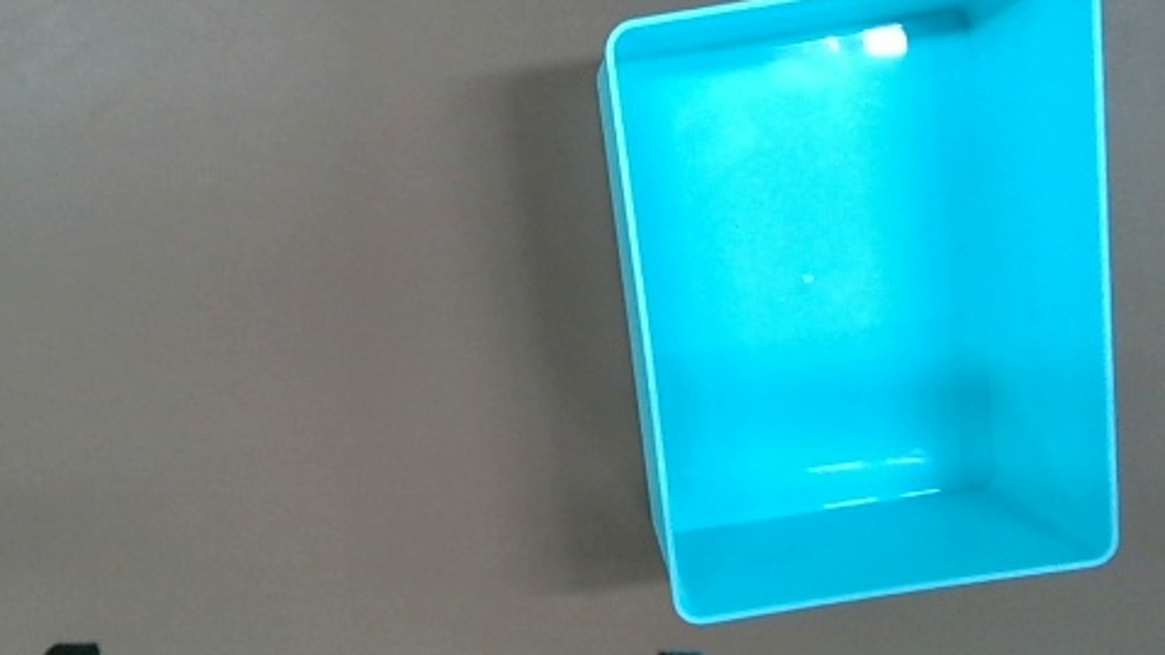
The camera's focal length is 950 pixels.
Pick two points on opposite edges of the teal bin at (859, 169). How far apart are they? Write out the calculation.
Physical size ≈ 24.8 cm
Opposite edges: (630, 318), (1106, 259)
Apparent size = √((1106 - 630)² + (318 - 259)²) = 480 px
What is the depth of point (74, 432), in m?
0.60
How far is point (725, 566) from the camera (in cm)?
56.0
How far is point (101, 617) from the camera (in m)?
0.62
